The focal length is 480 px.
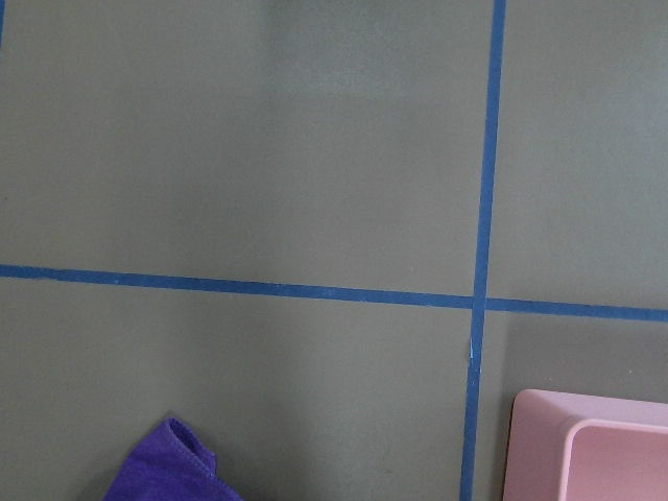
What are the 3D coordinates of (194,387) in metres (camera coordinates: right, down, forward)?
(-0.112, 0.110, 0.383)

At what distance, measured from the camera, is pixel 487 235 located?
38.9cm

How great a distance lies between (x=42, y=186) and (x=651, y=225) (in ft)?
1.610

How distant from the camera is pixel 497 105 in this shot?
39.0cm

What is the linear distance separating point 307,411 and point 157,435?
115mm

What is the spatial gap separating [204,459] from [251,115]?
10.66 inches

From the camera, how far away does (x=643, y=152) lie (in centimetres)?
39.2

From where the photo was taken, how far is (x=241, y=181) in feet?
1.263

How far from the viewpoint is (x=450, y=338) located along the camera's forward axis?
38.7 cm

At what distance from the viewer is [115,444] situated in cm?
38.2

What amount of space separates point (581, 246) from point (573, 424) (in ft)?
0.523

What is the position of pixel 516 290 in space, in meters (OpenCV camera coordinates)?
(0.146, 0.034, 0.389)

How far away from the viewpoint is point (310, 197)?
38.6 centimetres

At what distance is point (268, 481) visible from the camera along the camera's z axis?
0.384 meters

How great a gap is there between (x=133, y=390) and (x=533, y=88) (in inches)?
15.85

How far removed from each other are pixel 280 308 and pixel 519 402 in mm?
200

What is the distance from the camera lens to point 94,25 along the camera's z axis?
0.384 meters

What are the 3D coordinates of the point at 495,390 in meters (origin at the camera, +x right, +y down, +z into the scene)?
(0.128, 0.114, 0.387)
